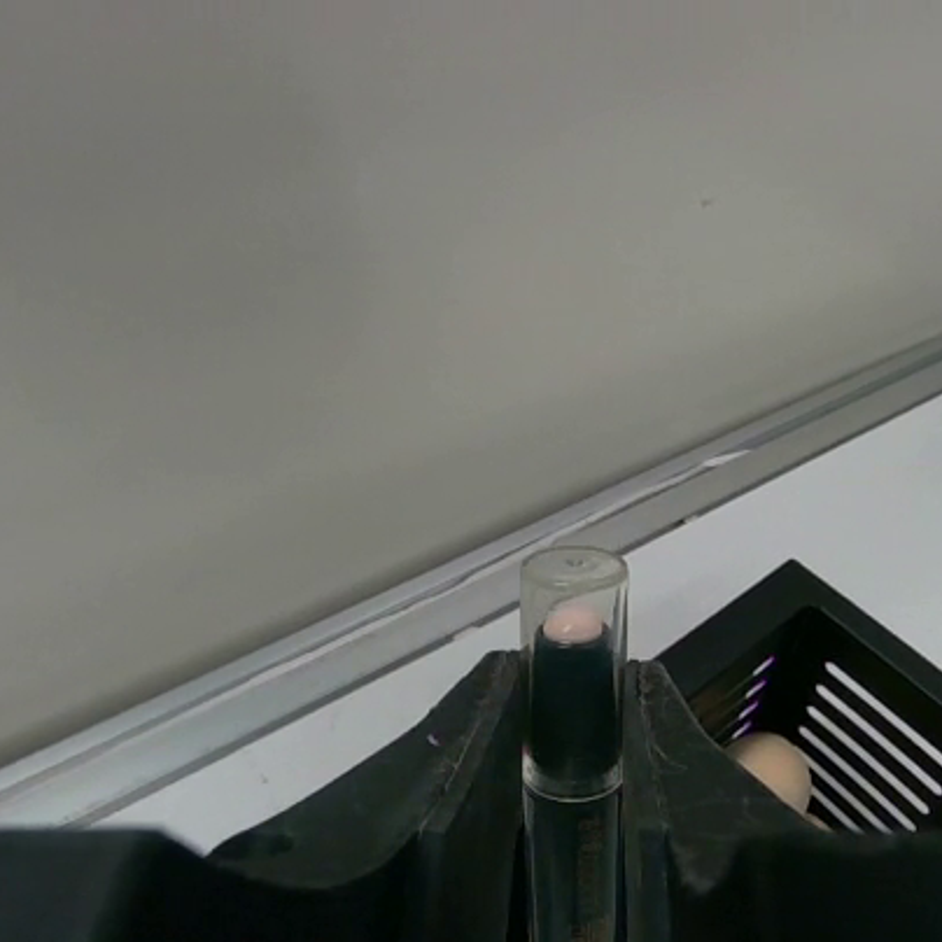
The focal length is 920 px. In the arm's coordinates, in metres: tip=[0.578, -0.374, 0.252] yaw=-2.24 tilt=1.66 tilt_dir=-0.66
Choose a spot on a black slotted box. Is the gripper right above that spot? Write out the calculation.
Black slotted box: pixel (929, 751)
Spot straight below the gripper: (570, 677)
Gap right in the image ≈ 0.113 m
Gap up in the image ≈ 0.062 m, after correcting for the viewing angle (in raw pixels, the point is below the landing spot)
Image right, in the arm's axes = (cos(yaw), sin(yaw)) = (cos(-2.24), sin(-2.24)) = (-0.620, -0.784)
Image up, in the arm's axes = (-sin(yaw), cos(yaw)) = (0.784, -0.620)
Move = gap right × image right + gap up × image up = 0.113 × (-0.620, -0.784) + 0.062 × (0.784, -0.620) = (-0.021, -0.127) m
Target = tip + move = (0.578, -0.374) + (-0.021, -0.127) = (0.557, -0.501) m
Length of the move = √((-0.021)² + (-0.127)²) = 0.129 m
Lined up (within 0.02 m)? 0.129 ≥ 0.02, so no
